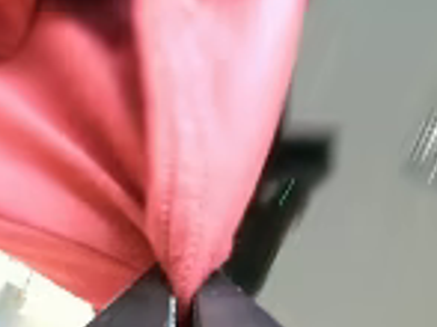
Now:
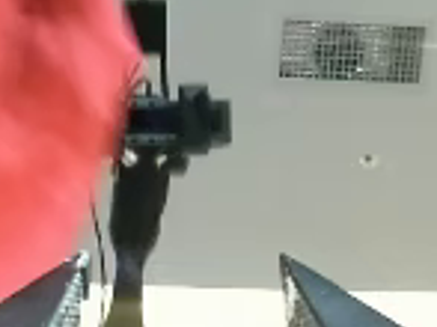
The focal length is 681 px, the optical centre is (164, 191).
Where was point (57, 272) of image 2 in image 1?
on the gripper
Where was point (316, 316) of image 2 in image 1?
on the gripper
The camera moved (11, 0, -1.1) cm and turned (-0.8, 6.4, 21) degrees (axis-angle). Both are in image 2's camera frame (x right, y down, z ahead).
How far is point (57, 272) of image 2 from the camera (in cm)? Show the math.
Match in image 1: it moves with the camera, so can't triangulate
Depth by eye ≈ 15.6 cm
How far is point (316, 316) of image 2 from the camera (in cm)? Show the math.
Match in image 1: it moves with the camera, so can't triangulate
Depth by eye ≈ 13.8 cm
